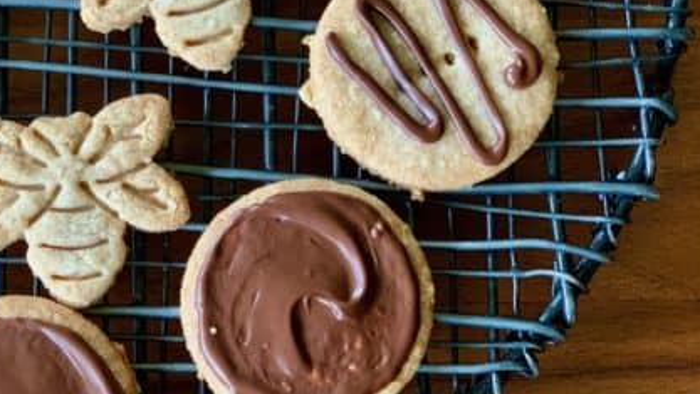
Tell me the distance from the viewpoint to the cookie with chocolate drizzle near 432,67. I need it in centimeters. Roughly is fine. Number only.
44
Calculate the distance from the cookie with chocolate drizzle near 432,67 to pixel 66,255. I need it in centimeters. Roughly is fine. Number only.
10
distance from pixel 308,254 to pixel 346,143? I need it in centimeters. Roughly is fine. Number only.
3
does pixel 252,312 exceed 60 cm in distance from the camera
No
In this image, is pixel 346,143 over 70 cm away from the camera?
No
